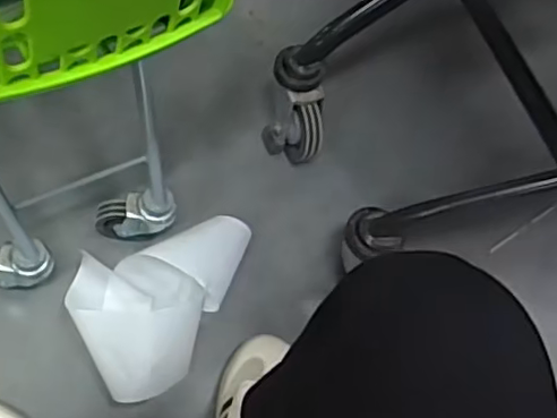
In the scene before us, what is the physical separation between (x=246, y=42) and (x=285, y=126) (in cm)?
22.4

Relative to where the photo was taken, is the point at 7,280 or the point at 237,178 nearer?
the point at 7,280

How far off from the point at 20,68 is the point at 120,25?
0.070 metres

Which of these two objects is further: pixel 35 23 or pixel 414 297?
pixel 414 297

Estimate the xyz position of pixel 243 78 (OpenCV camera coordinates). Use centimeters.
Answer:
(-5.8, -20.0, 104.3)

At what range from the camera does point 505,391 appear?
38.5cm

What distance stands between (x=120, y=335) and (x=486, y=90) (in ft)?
2.170

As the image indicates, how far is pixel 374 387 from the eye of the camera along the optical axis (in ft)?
1.346

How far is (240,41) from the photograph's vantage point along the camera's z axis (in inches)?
42.16

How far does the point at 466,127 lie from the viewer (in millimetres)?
1090

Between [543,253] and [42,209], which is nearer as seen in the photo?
[42,209]

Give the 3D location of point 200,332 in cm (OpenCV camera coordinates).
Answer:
(-9.6, 14.8, 81.0)

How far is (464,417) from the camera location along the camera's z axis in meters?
0.391

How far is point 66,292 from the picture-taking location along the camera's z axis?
2.605 ft

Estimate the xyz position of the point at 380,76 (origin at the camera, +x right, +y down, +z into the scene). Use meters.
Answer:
(0.145, -0.200, 1.067)

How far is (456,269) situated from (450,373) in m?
0.057

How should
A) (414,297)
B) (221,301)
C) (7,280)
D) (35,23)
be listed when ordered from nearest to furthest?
(35,23), (414,297), (7,280), (221,301)

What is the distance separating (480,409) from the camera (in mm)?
387

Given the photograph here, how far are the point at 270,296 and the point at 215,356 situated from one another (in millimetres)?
109

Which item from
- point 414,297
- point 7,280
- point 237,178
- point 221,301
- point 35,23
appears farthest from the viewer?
point 237,178

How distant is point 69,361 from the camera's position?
0.761 m

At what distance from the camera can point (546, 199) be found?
992 mm

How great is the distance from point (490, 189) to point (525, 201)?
24.8 cm
